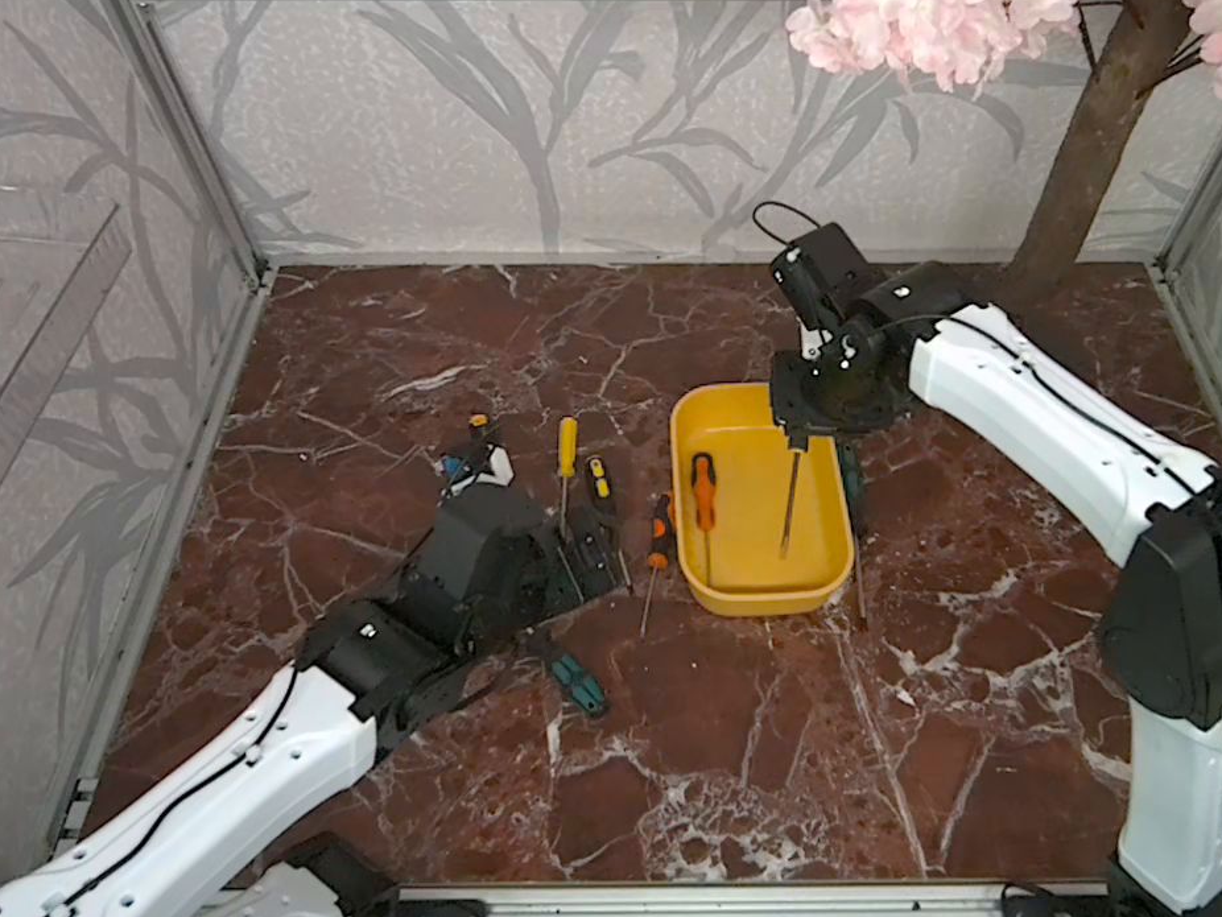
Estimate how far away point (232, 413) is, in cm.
109.1
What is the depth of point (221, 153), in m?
1.13
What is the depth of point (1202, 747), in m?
0.55
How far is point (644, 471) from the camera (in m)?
1.03
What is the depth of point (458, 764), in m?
0.84
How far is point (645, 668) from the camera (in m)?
0.90
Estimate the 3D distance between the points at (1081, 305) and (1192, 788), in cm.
71.2
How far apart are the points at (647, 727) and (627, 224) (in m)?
0.61
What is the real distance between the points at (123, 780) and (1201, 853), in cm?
84.1
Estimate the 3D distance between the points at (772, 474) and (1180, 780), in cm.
49.7
